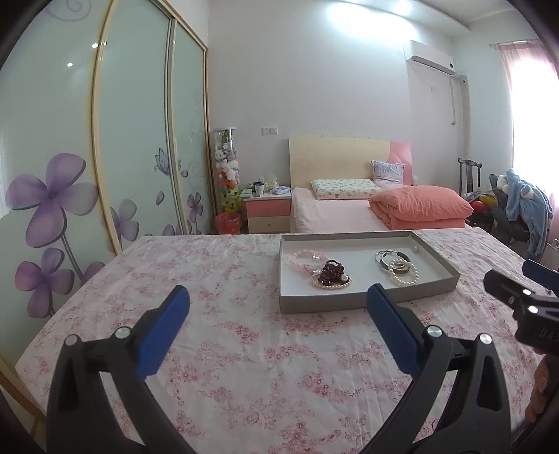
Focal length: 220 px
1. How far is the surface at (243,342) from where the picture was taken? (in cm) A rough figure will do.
~25 centimeters
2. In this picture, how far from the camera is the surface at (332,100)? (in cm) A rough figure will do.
~204 centimeters
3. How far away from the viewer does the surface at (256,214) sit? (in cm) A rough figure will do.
~215 centimeters
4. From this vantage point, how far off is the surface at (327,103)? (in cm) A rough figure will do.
~205 centimeters
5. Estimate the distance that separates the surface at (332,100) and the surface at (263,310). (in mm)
~2404 millimeters
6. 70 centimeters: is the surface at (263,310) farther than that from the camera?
No
